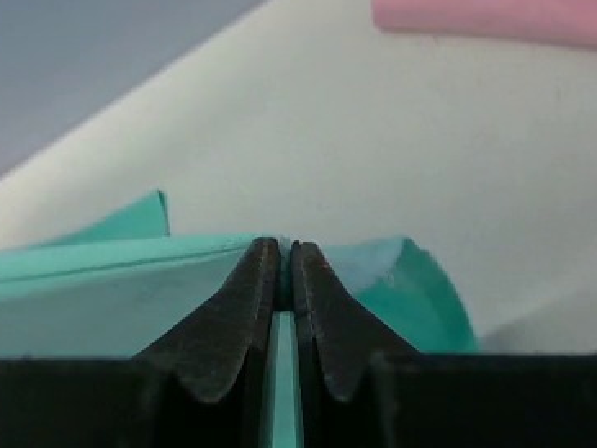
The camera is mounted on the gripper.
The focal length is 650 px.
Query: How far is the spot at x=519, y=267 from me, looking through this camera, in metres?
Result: about 0.456 metres
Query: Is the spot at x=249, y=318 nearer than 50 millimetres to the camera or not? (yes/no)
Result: no
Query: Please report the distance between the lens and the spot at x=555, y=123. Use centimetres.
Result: about 48.0 centimetres
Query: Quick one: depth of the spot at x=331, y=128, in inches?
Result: about 22.8 inches
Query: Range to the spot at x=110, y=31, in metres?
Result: about 0.660 metres
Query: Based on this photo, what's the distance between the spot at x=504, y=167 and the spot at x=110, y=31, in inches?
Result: about 16.7 inches
